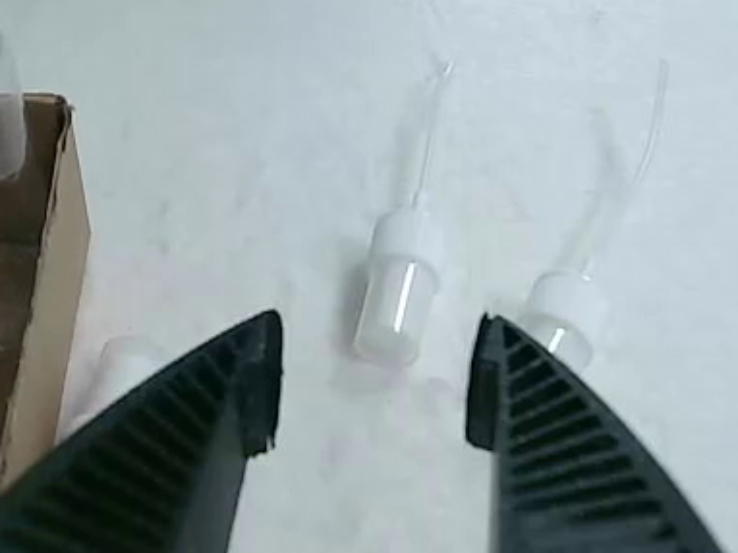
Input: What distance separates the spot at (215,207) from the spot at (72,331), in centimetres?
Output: I'd say 6.5 centimetres.
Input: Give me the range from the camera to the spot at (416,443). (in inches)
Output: Estimated at 9.5 inches.
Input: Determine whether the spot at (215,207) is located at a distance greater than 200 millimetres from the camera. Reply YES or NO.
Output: YES
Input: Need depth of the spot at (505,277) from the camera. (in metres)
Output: Its depth is about 0.282 metres.
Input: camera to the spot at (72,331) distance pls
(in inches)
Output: It's 9.8 inches away.
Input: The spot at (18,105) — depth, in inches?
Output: Looks like 7.5 inches.
